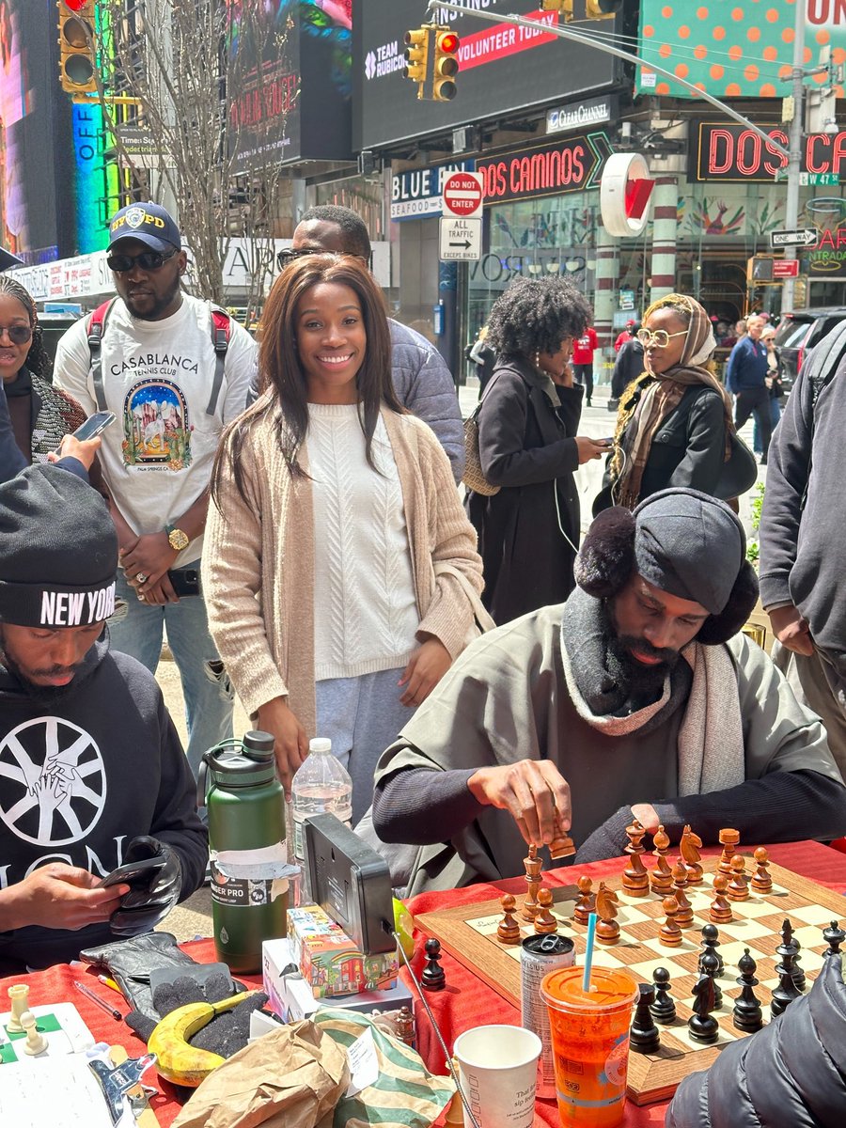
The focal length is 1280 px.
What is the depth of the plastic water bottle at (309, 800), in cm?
258.4
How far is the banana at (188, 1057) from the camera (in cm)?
170.1
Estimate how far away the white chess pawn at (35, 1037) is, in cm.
175.3
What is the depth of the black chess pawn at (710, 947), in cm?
203.5
